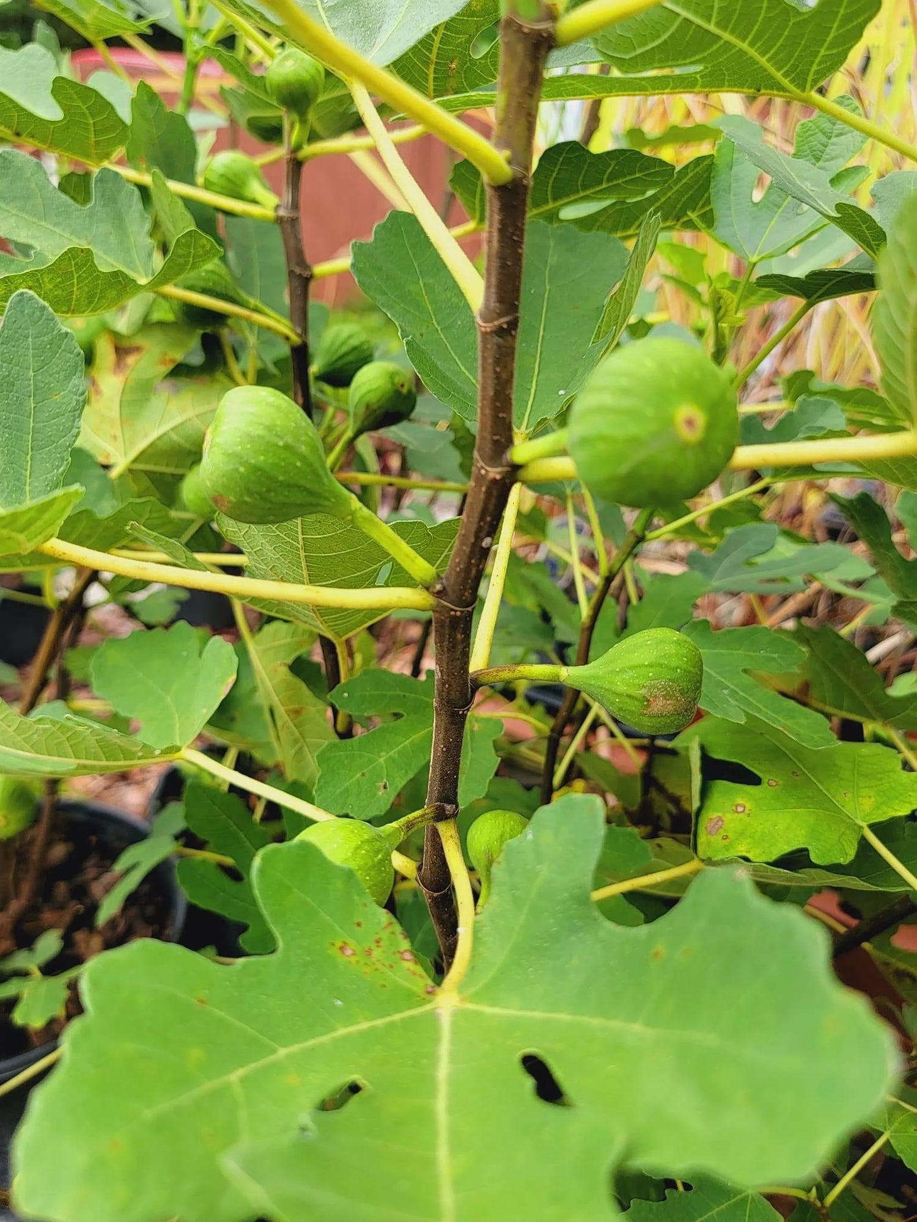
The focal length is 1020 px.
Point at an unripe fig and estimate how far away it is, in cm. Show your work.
Position in the image: (653, 424)
Opposite edges: (585, 485), (716, 365)
Size in the image = sqrt((716 - 585)^2 + (485 - 365)^2) = 178 px
Physical size: about 3.3 cm
Depth = focal length * physical size / size in the image = 1020 * 3.3 / 178 = 18.9 cm
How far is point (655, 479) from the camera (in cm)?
19.0
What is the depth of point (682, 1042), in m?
0.20
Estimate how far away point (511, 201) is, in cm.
20.8
